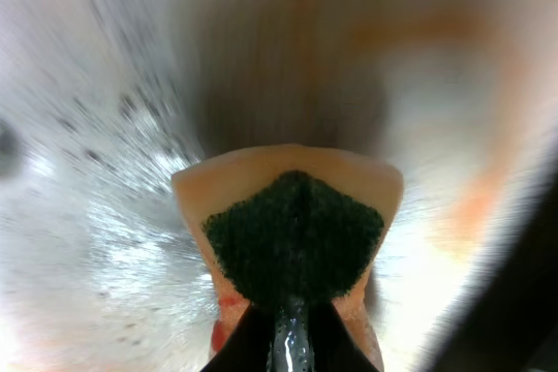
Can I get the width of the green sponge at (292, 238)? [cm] 3.8
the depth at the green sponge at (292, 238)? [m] 0.082
